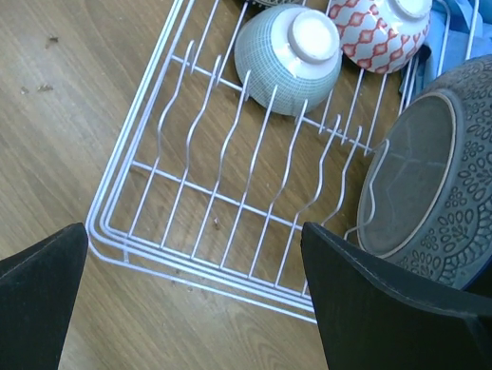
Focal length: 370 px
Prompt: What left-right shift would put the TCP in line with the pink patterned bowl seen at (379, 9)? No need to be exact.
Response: 7 in to the right, roughly.

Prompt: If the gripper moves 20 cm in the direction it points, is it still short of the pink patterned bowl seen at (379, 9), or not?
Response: yes

